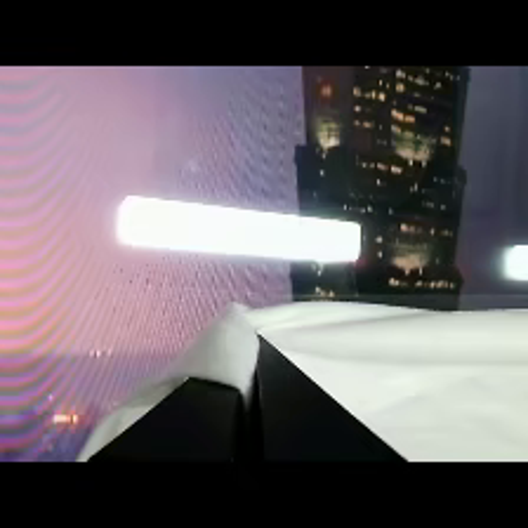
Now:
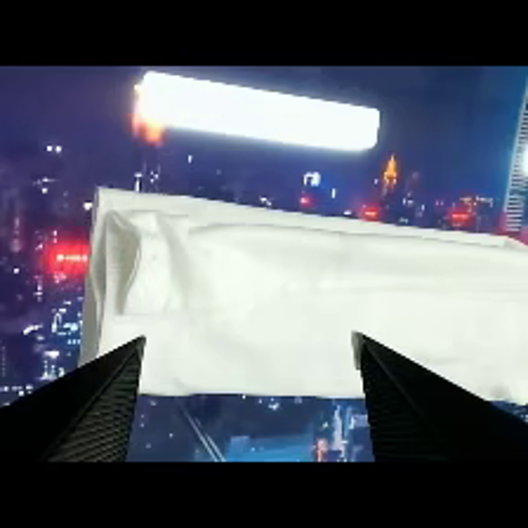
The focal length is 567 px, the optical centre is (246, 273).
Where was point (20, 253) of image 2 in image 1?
out of view
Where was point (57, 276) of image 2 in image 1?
out of view
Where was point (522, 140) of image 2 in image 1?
out of view
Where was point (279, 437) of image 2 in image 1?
out of view
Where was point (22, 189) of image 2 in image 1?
out of view
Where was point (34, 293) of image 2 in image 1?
out of view
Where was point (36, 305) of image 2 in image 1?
out of view
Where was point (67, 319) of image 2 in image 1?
out of view
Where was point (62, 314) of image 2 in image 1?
out of view
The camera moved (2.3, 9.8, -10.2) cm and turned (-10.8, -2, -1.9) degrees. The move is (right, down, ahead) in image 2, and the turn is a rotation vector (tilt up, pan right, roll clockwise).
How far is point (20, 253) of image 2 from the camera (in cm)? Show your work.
Same point in image 1: out of view, so can't triangulate
Estimated depth ≈ 36.7 cm
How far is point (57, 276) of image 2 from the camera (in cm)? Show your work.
Same point in image 1: out of view, so can't triangulate
Estimated depth ≈ 37.8 cm
